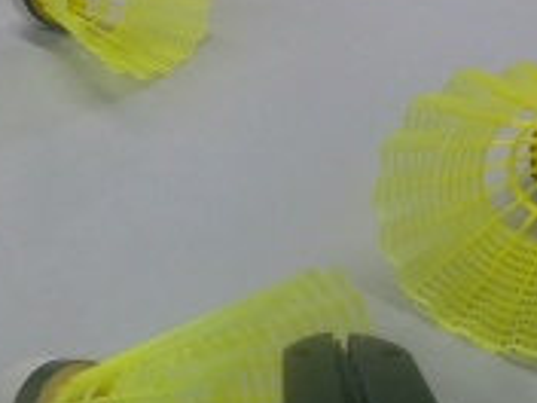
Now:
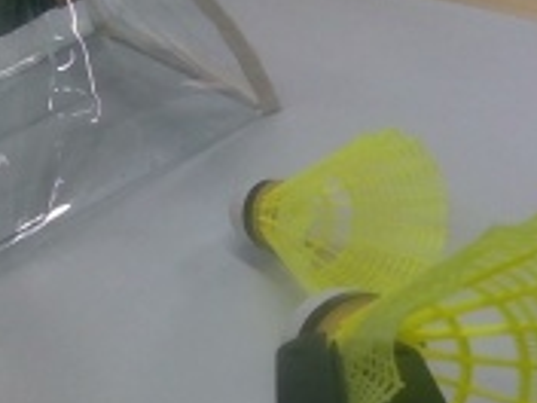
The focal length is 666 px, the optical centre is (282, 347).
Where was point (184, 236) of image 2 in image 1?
out of view
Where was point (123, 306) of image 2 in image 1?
out of view
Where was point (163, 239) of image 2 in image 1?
out of view
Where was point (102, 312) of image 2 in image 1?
out of view
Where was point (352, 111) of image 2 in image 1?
out of view
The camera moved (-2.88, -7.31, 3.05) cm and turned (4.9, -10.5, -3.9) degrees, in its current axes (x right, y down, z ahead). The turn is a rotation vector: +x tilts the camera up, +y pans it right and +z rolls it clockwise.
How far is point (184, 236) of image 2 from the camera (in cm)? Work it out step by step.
Match in image 1: out of view, so can't triangulate
Depth ≈ 28.4 cm
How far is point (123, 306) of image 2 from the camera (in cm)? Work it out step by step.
Match in image 1: out of view, so can't triangulate
Depth ≈ 26.0 cm
